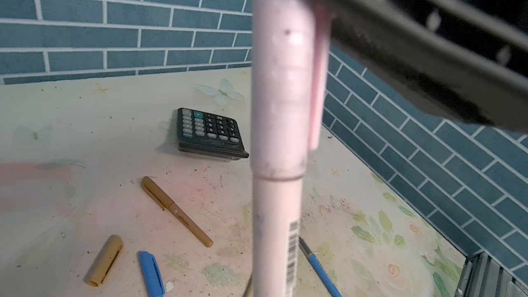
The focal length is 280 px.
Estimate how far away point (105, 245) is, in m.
0.338
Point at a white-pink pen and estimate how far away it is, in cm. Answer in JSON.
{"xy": [289, 22], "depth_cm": 5.2}
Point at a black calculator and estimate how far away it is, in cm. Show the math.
Location: (210, 135)
Opposite edges: (177, 128), (241, 139)
Span in the image = √((241 − 177)² + (139 − 128)²) = 65 px
Actual span ≈ 11.6 cm
Depth = focal length × actual span ÷ span in the image = 280 × 11.6 ÷ 65 = 50.0 cm
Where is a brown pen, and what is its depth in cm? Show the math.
Location: (157, 195)
Opposite edges: (142, 179), (209, 247)
Span in the image = √((209 − 142)² + (247 − 179)²) = 95 px
Actual span ≈ 13.6 cm
Depth = focal length × actual span ÷ span in the image = 280 × 13.6 ÷ 95 = 40.1 cm
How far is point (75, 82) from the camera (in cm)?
49.6
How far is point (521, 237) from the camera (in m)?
0.597
